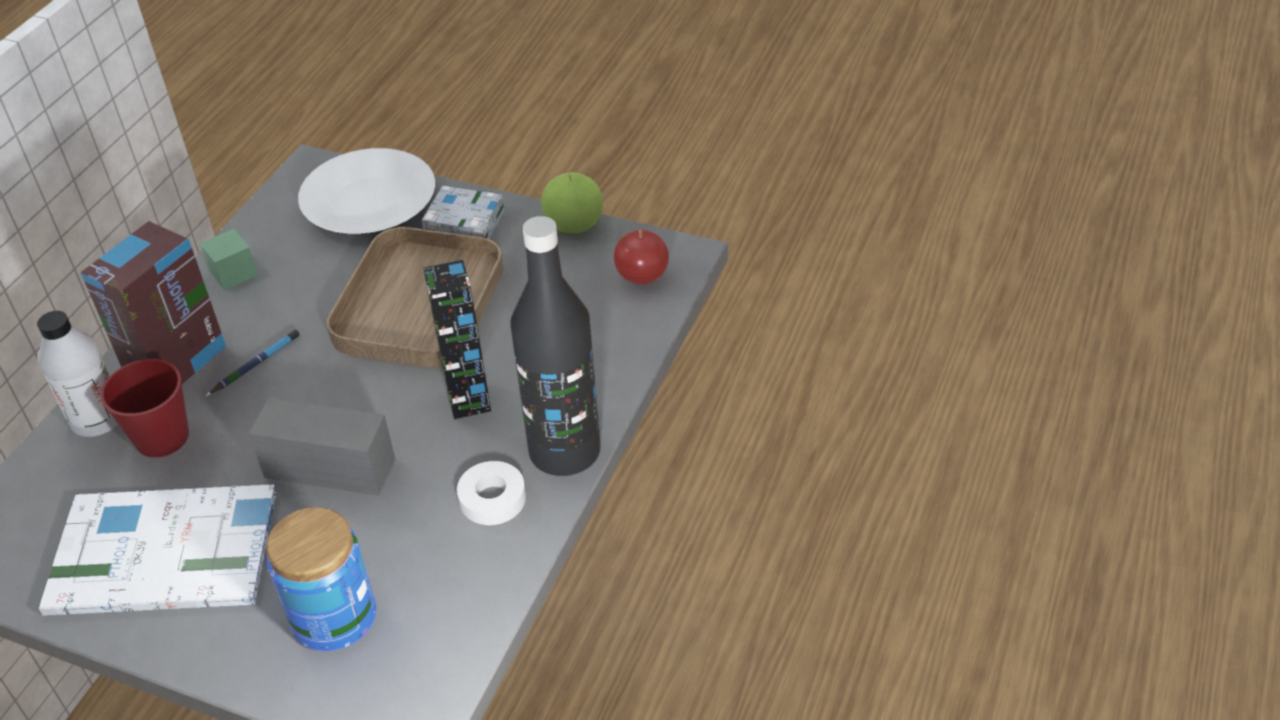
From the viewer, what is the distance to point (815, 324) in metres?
2.558

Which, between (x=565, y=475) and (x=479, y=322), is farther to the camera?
(x=479, y=322)

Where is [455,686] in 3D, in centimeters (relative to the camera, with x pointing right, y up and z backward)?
(-16.7, -29.6, -125.5)

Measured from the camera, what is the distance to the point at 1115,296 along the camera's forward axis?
258.2cm

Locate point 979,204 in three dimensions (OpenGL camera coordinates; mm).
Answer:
(683, 313, -2785)

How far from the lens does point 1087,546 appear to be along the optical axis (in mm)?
2183

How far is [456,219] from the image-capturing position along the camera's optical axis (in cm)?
168.2

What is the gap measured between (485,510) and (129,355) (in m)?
0.447

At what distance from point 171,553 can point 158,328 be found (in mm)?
257

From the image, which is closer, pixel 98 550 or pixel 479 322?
pixel 98 550

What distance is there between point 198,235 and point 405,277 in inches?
21.68

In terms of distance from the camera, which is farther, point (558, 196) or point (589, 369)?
point (558, 196)

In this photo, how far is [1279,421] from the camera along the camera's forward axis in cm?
235.1

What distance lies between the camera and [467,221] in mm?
1678

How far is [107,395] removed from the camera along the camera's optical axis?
1431 mm

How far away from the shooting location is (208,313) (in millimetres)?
1533

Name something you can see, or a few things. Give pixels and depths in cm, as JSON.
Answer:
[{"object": "cube", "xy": [229, 259], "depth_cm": 162.6}, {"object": "jar", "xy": [320, 578], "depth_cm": 121.0}]

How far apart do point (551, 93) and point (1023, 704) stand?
1.739 metres
